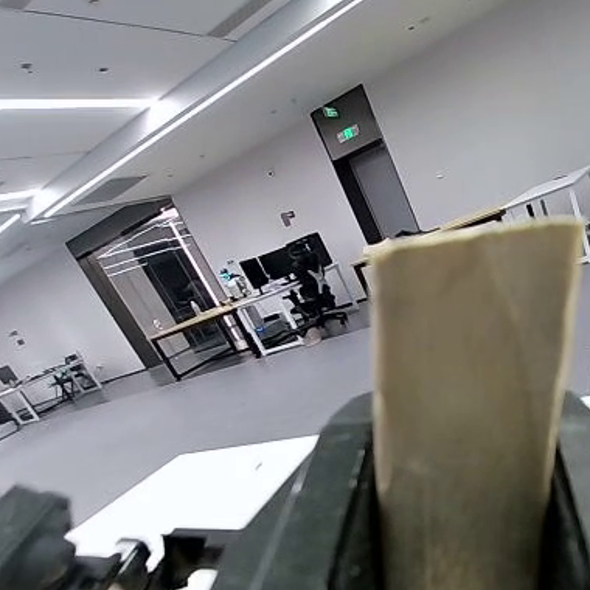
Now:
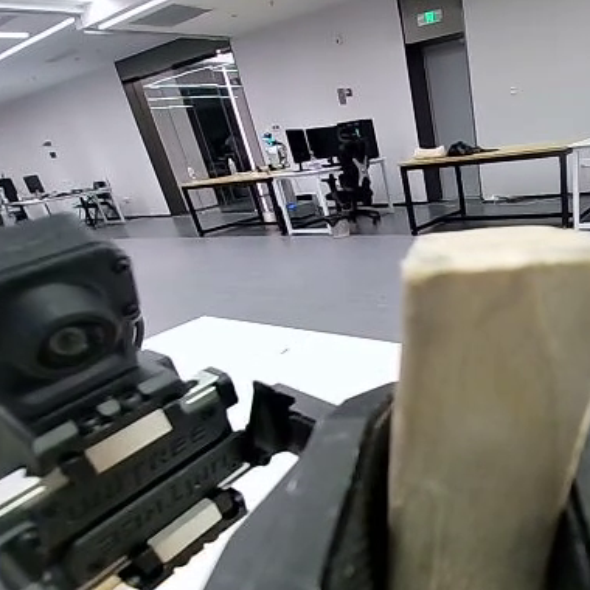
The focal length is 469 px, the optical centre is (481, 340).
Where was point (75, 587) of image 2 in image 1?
out of view
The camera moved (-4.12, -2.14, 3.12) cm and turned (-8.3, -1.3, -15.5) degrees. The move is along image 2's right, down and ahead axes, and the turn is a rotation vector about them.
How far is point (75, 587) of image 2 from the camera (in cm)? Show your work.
In image 1: out of view, so can't triangulate
Estimated depth ≈ 12.7 cm
